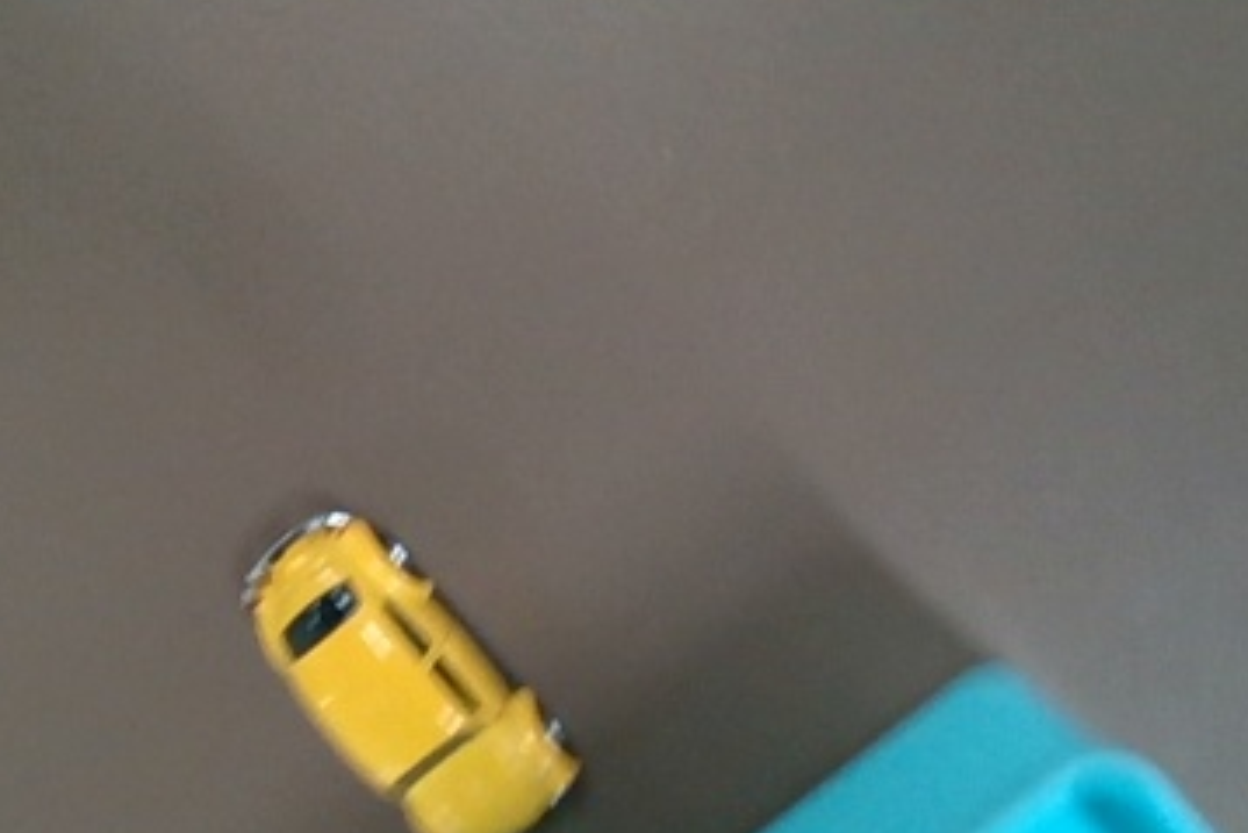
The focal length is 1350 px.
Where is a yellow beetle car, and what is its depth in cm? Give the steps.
Pixel: (413, 705)
Endpoints: (276, 542), (527, 827)
Apparent span = sqrt((527 - 276)**2 + (827 - 542)**2) = 380 px
Physical span ~ 10.8 cm
Distance from the camera = focal length * physical span / apparent span = 1350 * 10.8 / 380 = 38.4 cm
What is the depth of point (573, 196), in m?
0.37
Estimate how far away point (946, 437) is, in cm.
36.8
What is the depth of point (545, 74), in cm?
36.1
